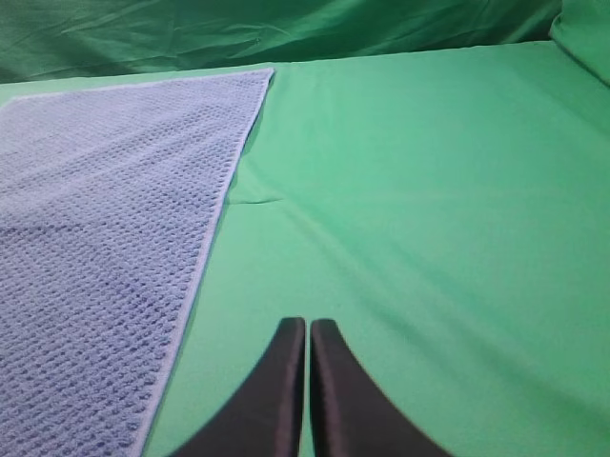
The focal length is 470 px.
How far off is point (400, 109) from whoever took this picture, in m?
About 0.517 meters
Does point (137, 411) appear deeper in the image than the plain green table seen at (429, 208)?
No
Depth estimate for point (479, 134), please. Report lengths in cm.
About 45.1 centimeters
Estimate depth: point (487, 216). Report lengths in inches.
About 13.9 inches
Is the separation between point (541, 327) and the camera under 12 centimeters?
No
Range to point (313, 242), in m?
About 0.357 meters
